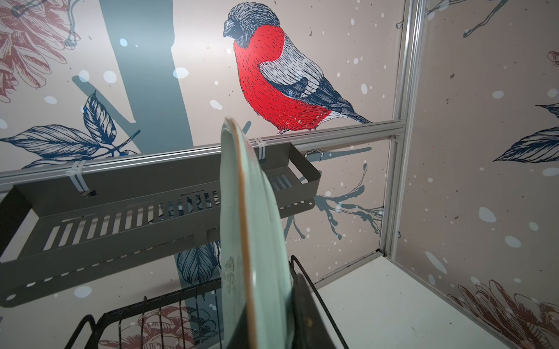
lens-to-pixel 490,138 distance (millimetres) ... 426
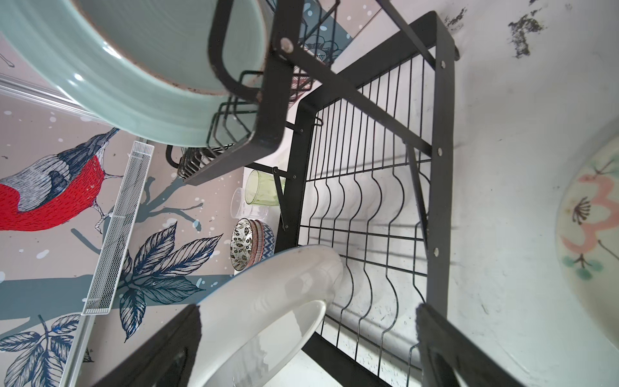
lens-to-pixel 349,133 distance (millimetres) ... 392
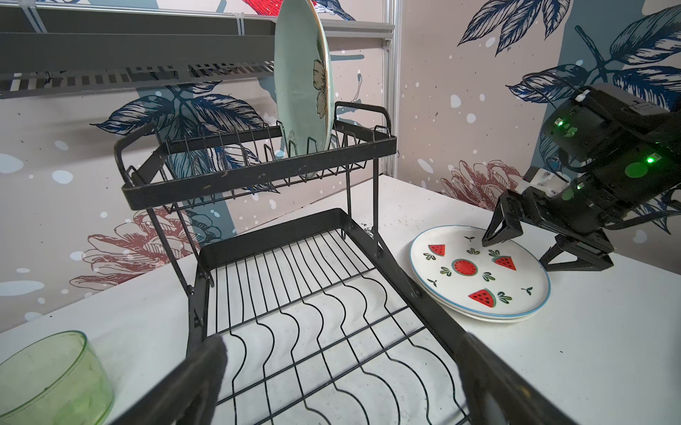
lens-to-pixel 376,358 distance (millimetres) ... 305
